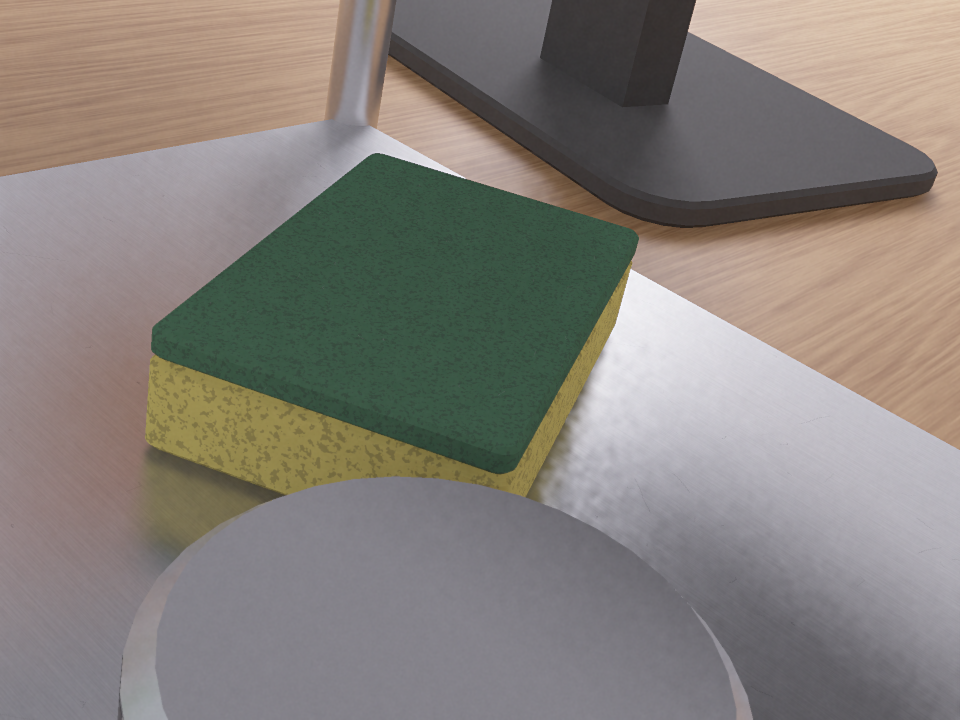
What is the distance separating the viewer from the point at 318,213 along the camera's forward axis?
0.295 meters

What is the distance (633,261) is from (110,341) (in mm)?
181

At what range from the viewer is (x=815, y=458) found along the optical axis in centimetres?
29.7

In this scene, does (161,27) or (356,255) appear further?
(161,27)

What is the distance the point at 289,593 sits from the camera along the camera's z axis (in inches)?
6.84

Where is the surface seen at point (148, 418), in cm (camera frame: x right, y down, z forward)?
(-6.4, 1.1, 24.9)

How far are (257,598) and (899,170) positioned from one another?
39.7cm

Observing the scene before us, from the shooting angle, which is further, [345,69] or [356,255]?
[345,69]

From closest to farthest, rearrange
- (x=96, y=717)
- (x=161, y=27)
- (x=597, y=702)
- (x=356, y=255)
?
(x=597, y=702) < (x=96, y=717) < (x=356, y=255) < (x=161, y=27)

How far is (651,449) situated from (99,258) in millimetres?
142

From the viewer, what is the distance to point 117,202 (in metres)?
0.343

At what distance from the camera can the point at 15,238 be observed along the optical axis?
31.6 centimetres

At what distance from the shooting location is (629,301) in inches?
13.74

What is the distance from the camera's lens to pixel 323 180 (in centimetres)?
38.0

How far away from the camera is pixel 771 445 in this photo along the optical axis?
0.978 ft

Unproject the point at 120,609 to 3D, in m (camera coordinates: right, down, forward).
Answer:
(-0.060, 0.042, 0.214)
